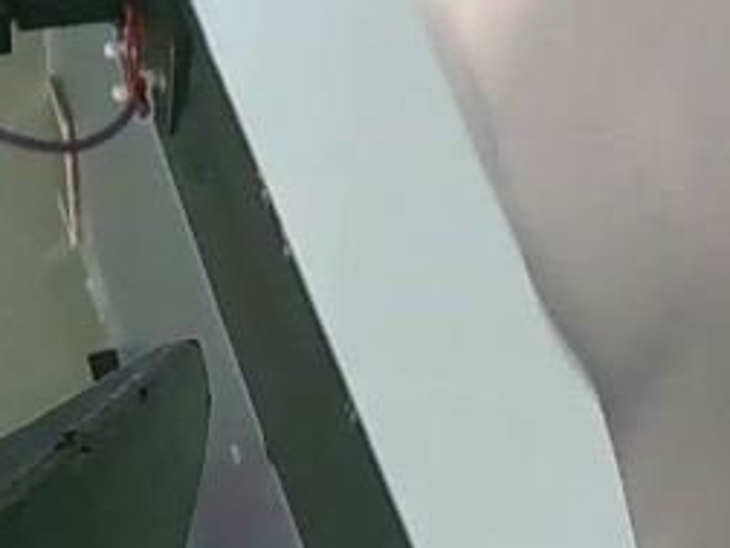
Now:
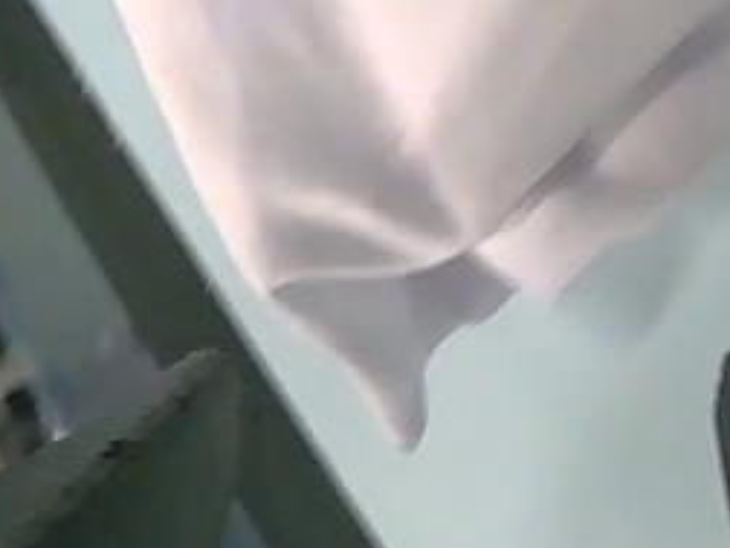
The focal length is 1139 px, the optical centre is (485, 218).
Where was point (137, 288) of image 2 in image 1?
[277, 402]
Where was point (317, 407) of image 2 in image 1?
out of view
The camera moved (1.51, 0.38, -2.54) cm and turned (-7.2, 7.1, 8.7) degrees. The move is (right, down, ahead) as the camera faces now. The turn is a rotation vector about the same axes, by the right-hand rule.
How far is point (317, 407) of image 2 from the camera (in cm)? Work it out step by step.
Same point in image 1: out of view, so can't triangulate
Depth: about 41.3 cm
